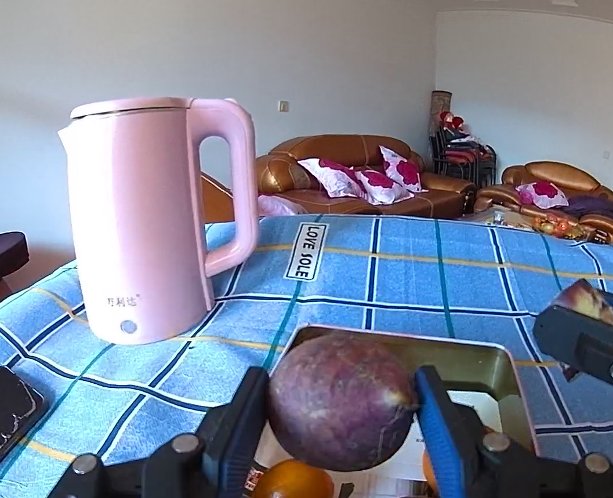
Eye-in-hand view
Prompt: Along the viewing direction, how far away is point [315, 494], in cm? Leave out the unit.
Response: 13.5

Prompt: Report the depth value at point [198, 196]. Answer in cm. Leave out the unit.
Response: 31.5

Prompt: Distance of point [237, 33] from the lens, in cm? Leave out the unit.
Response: 220.3

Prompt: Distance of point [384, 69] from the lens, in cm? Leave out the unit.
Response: 335.4

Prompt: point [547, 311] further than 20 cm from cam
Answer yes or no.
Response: no

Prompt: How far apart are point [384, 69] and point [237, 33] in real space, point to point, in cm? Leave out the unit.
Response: 177.5

